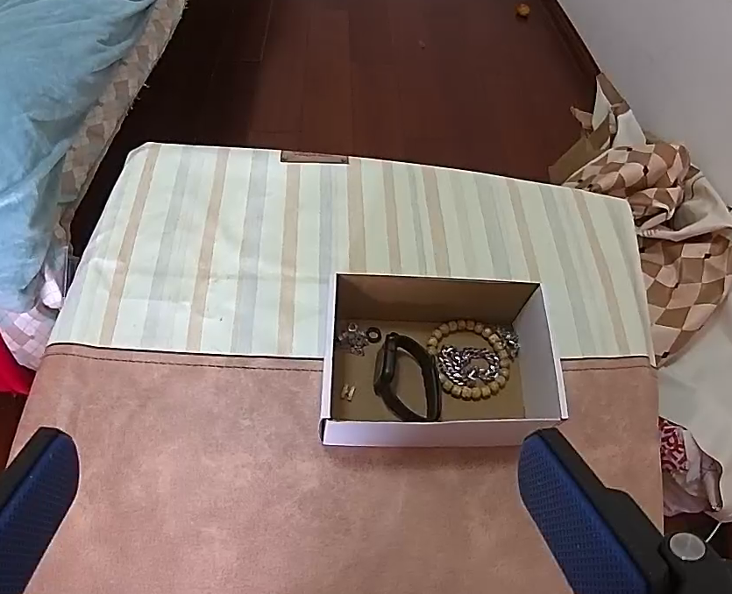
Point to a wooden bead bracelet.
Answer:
[497,377]

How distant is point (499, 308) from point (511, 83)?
46.61 inches

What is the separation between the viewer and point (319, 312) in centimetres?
47.9

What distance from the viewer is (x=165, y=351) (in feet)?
1.451

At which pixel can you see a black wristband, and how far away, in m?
(408, 378), 0.453 m

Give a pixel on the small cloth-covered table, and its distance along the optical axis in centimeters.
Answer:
(257, 575), 35.8 centimeters

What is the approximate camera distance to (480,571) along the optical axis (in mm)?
376

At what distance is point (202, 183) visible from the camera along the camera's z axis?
1.781 feet

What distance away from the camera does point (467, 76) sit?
1.420 metres

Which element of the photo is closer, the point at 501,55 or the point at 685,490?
the point at 685,490

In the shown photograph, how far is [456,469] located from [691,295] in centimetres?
64.0

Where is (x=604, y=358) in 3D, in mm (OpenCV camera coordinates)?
(232, 60, 483)

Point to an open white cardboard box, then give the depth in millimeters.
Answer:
(546,373), 412 millimeters

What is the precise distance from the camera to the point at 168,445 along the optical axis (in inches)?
15.79

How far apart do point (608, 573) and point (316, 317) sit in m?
0.410

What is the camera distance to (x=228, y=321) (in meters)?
0.465

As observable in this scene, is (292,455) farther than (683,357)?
No

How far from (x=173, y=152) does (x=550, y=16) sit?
1.660 metres

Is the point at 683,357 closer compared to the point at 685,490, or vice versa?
the point at 685,490

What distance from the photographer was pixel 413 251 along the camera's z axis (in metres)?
0.525

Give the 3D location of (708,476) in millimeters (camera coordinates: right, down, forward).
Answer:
(554, 284, 696)
